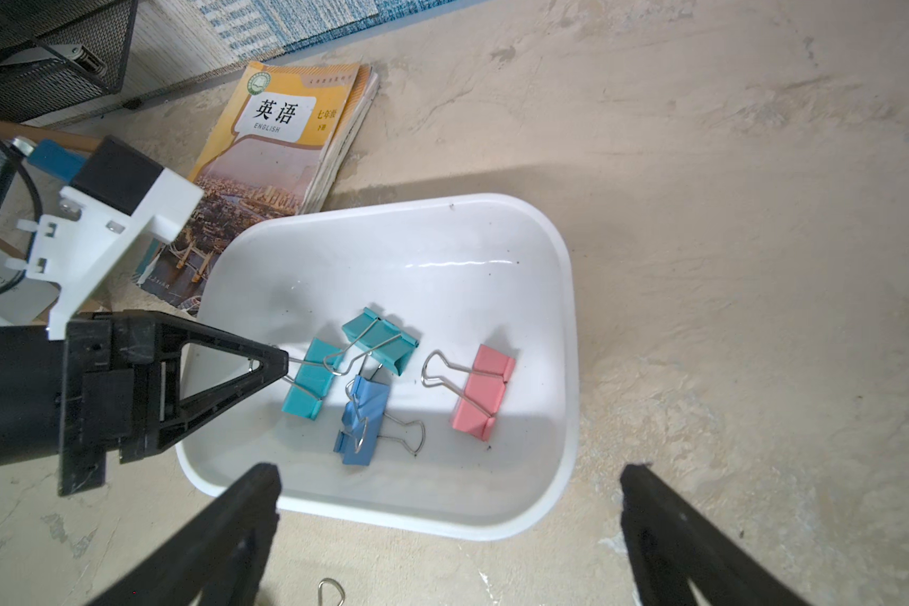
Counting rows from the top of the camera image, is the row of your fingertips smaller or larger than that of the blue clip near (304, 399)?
larger
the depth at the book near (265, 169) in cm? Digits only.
35.2
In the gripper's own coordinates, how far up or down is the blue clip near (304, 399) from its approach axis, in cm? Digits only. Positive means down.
10.3
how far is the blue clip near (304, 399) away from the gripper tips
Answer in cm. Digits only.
20.7
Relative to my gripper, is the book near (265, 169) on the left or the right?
left
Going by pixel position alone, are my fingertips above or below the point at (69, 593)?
above
